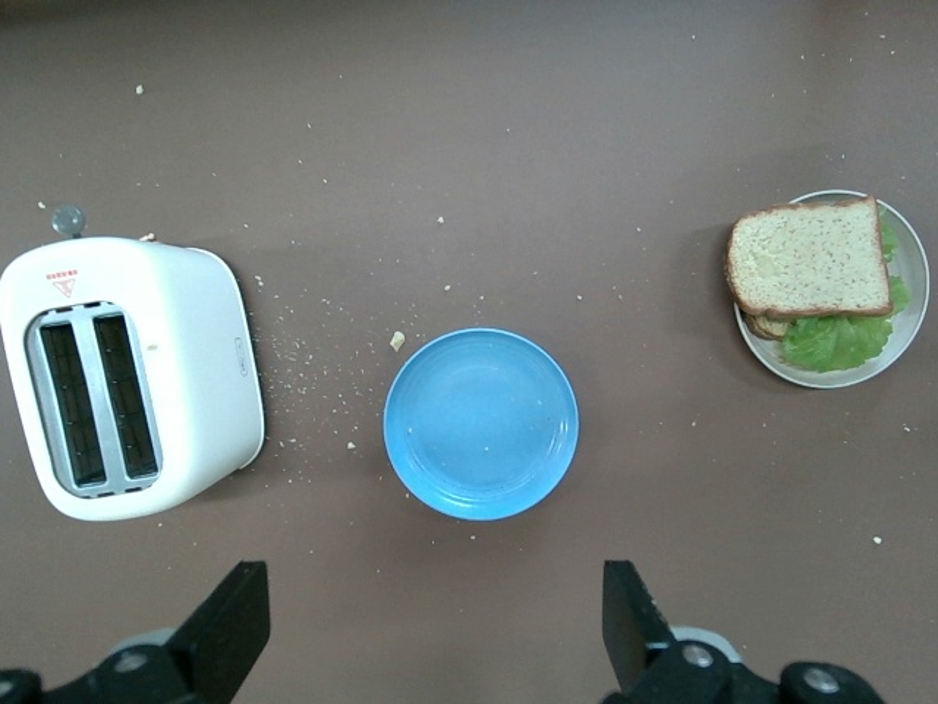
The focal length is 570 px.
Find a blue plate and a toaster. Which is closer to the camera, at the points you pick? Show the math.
Blue plate: pixel (479, 411), depth ≈ 59.1 cm
Toaster: pixel (128, 338), depth ≈ 44.6 cm
Comparison: 44.6 < 59.1
Closer to the camera: toaster
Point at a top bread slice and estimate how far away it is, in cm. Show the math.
Position in the image: (802, 260)
Edges: (725, 269), (883, 255)
Apparent size = √((883 - 725)² + (269 - 255)²) = 159 px
True size ≈ 14.2 cm
Depth = focal length · true size / apparent size = 570 · 14.2 / 159 = 50.9 cm
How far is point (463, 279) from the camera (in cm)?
58.6
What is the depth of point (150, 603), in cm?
61.3
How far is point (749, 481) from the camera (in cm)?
60.6
